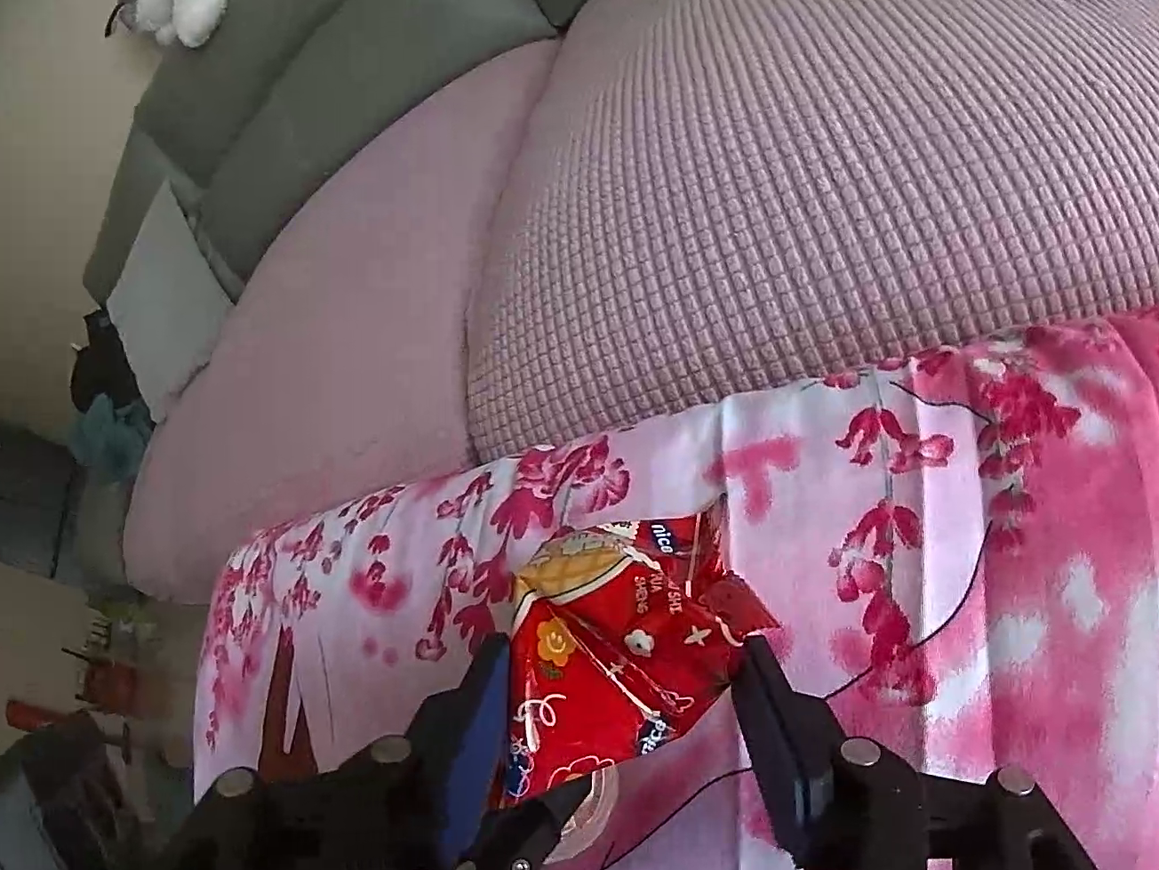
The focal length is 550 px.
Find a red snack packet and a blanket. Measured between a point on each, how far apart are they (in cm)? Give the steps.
Red snack packet: pixel (631, 624), depth ~ 10.5 cm
Blanket: pixel (1045, 548), depth ~ 9.9 cm
Difference across the image ~ 9.7 cm
Depth difference = 10.5 - 9.9 = 0.6 cm
Straight-line distance = sqrt(difference across the image**2 + depth difference**2) = sqrt(9.7**2 + 0.6**2) = 9.7 cm
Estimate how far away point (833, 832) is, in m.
0.066
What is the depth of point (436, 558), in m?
0.211
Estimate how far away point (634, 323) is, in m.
0.199
